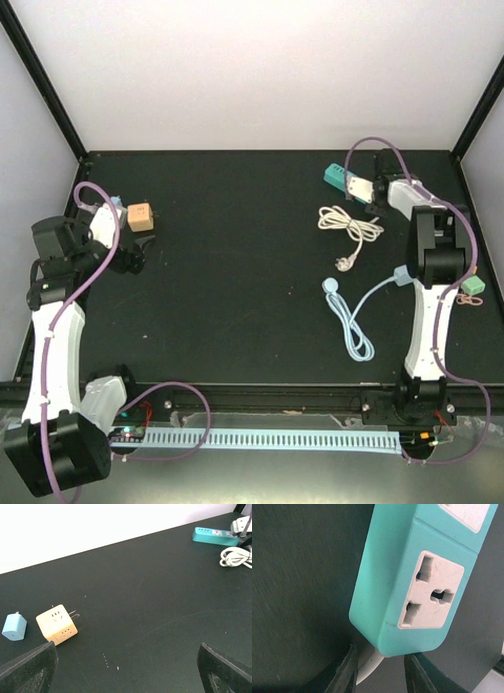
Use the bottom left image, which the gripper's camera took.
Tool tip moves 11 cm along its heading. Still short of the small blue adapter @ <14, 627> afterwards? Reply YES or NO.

YES

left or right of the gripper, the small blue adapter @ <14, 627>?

left

